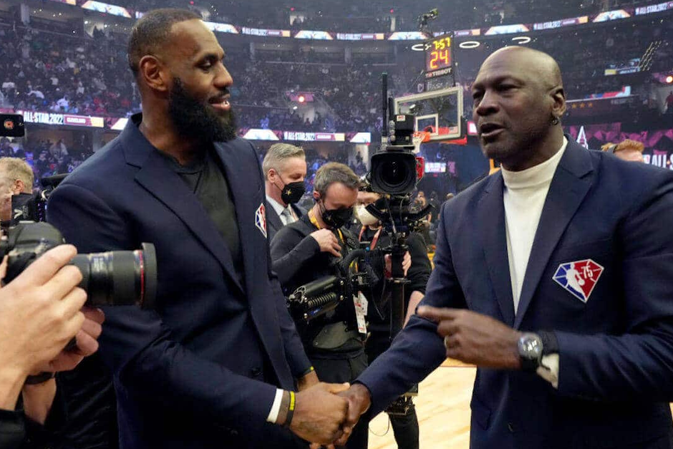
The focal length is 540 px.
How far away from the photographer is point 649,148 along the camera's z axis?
19218 mm

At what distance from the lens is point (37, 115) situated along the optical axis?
1771 centimetres

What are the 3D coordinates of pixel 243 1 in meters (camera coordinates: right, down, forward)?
(-4.97, -11.92, 28.62)

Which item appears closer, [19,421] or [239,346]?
[19,421]

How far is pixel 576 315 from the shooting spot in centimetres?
137

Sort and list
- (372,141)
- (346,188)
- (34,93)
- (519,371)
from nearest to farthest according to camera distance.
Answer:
(519,371)
(346,188)
(34,93)
(372,141)

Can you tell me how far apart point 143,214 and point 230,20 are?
28938 mm

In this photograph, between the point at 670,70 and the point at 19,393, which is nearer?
the point at 19,393

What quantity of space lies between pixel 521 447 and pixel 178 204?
1.10 metres

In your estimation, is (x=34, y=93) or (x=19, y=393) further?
(x=34, y=93)

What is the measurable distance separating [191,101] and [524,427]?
4.24ft

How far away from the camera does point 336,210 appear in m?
2.83

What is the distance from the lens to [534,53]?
1.57 meters

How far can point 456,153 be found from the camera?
918 inches

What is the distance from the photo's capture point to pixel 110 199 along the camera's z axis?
4.58 ft

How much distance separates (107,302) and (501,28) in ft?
90.5

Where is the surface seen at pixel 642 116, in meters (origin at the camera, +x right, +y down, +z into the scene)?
(11.22, -3.95, 19.74)

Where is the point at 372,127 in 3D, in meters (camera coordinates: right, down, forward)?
(1.72, -4.70, 26.00)

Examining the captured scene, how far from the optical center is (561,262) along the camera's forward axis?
1.38 meters

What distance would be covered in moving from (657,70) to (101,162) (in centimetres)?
2372

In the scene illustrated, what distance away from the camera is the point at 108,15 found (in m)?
23.4

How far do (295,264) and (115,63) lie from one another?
894 inches

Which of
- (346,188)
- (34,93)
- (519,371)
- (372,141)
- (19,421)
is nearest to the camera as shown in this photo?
(19,421)
